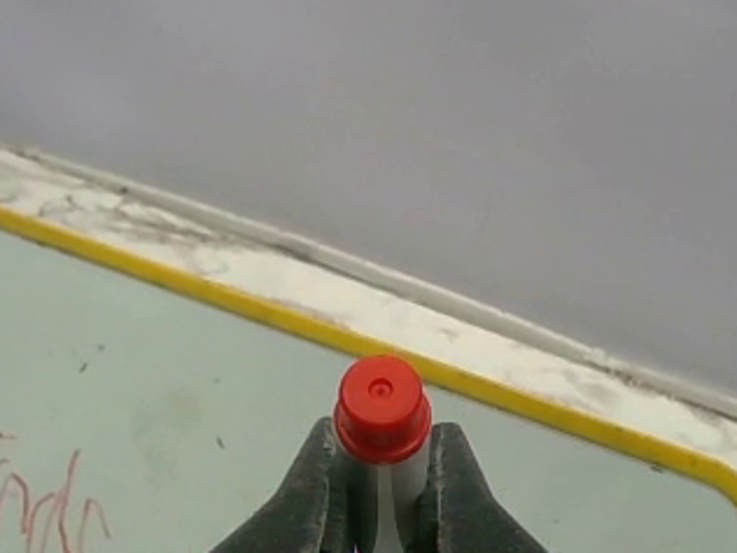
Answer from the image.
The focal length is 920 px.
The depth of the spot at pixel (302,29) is 69 cm.
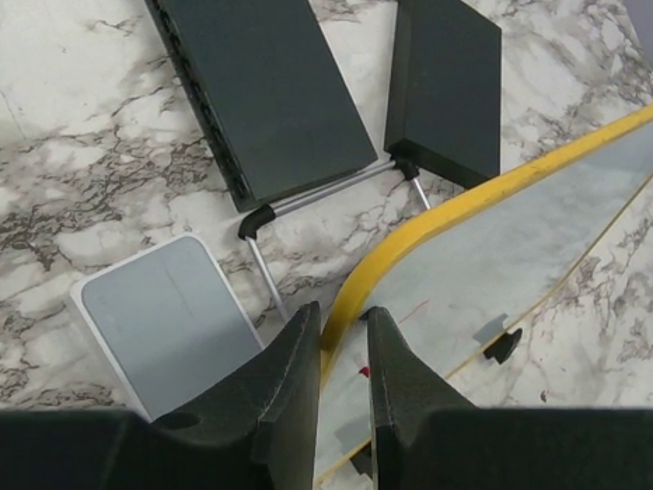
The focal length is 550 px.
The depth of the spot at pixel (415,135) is 39 cm.
